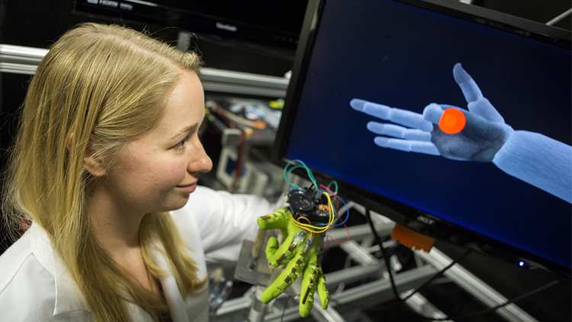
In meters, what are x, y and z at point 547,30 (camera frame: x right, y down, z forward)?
(0.42, -0.21, 0.60)

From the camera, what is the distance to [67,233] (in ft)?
1.87

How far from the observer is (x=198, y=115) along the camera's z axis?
0.59 m

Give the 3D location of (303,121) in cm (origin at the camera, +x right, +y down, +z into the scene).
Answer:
(4, -8, 80)

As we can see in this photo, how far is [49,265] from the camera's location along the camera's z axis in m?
0.57

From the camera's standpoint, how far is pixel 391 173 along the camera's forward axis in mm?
752

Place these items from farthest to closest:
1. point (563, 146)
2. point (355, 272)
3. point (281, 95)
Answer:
1. point (281, 95)
2. point (355, 272)
3. point (563, 146)

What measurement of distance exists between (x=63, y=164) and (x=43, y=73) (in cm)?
13

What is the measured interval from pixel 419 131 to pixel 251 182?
735 millimetres

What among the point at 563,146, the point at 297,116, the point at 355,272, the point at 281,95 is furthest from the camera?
the point at 281,95

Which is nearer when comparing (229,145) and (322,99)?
(322,99)

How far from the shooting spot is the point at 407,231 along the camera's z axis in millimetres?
813

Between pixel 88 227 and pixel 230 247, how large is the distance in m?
0.40

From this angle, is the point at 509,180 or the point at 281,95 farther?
the point at 281,95

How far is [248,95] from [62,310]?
792mm

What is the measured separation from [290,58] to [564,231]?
809mm

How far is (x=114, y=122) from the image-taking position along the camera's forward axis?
20.5 inches

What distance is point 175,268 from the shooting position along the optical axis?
29.8 inches

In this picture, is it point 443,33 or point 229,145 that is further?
point 229,145

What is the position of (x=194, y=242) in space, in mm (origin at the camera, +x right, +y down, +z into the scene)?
(-203, 180, 832)

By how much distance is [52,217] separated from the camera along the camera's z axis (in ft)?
1.91

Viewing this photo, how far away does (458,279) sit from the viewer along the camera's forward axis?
3.41ft

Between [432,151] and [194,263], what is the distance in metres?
0.54
